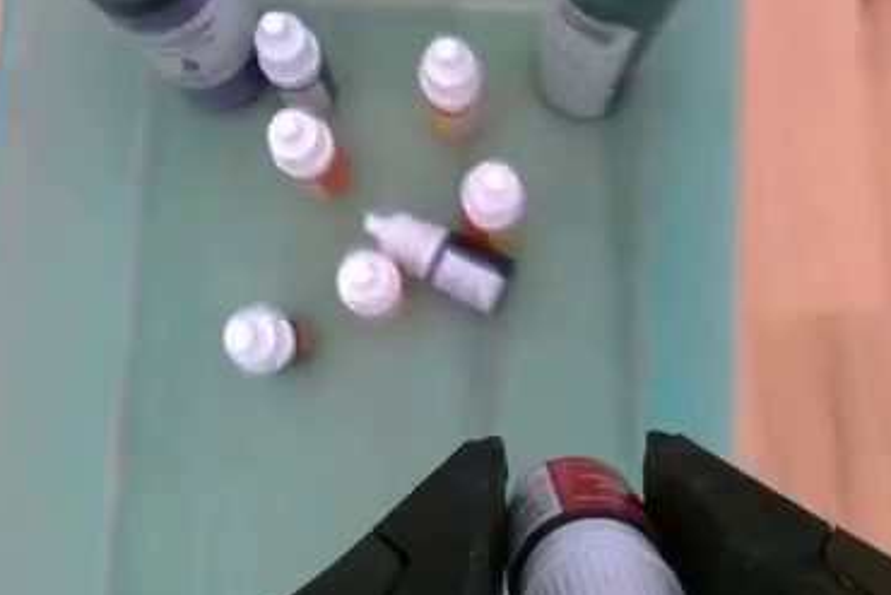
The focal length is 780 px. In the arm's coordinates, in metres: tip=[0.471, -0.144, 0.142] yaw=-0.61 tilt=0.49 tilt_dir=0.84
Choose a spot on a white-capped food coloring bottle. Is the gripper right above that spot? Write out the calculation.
White-capped food coloring bottle: pixel (591, 586)
Spot straight below the gripper: (567, 455)
Error right in the picture: about -0.001 m
Error up in the picture: about -0.012 m
Picture right, in the arm's axes = (cos(yaw), sin(yaw)) = (cos(-0.61), sin(-0.61)) = (0.820, -0.573)
Picture up, in the arm's axes = (-sin(yaw), cos(yaw)) = (0.573, 0.820)
Move = error right * picture right + error up * picture up = -0.001 * (0.820, -0.573) + (-0.012) * (0.573, 0.820) = (-0.008, -0.009) m
Goal = tip + move = (0.471, -0.144) + (-0.008, -0.009) = (0.463, -0.153) m
Length of the move = sqrt((-0.008)^2 + (-0.009)^2) = 0.012 m
Lined up (within 0.02 m)? 0.012 < 0.02, so yes
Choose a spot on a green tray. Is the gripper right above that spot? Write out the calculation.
Green tray: pixel (44, 478)
Spot straight below the gripper: (567, 455)
Error right in the picture: about -0.146 m
Error up in the picture: about -0.012 m
Picture right, in the arm's axes = (cos(yaw), sin(yaw)) = (cos(-0.61), sin(-0.61)) = (0.820, -0.573)
Picture up, in the arm's axes = (-sin(yaw), cos(yaw)) = (0.573, 0.820)
Move = error right * picture right + error up * picture up = -0.146 * (0.820, -0.573) + (-0.012) * (0.573, 0.820) = (-0.127, 0.074) m
Goal = tip + move = (0.471, -0.144) + (-0.127, 0.074) = (0.344, -0.070) m
Length of the move = sqrt((-0.127)^2 + 0.074^2) = 0.147 m
Lined up (within 0.02 m)? 0.147 >= 0.02, so no
